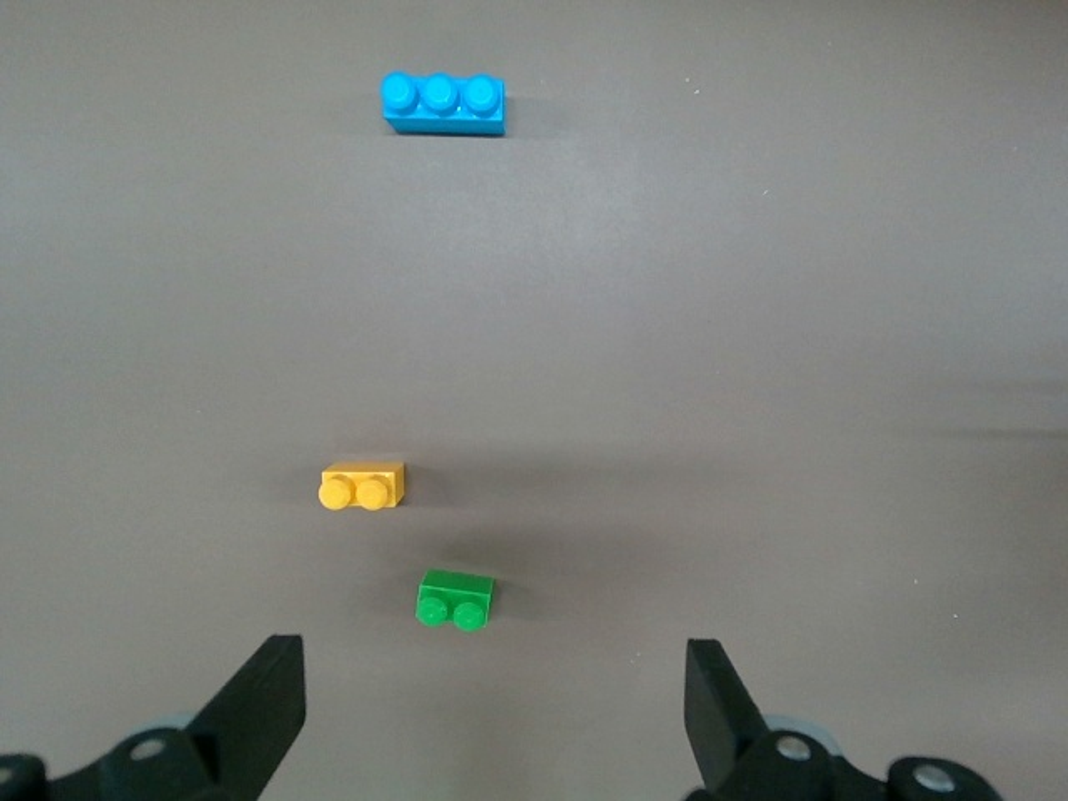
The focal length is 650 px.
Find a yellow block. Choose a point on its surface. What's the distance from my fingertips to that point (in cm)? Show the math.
Where the fingertips would meet: pixel (498, 652), depth ≈ 16.4 cm
Yellow block: pixel (369, 484), depth ≈ 52.8 cm
Ahead = object depth − fingertip depth = 52.8 − 16.4 = 36.4 cm
Right of the fingertips ≈ -12.8 cm
Down from the fingertips ≈ 0.1 cm
Straight-line distance = √(ahead² + right² + down²) = √(36.4² + (-12.8)² + 0.1²) = 38.6 cm
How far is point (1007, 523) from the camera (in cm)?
59.1
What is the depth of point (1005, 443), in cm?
58.0
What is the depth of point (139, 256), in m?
0.555
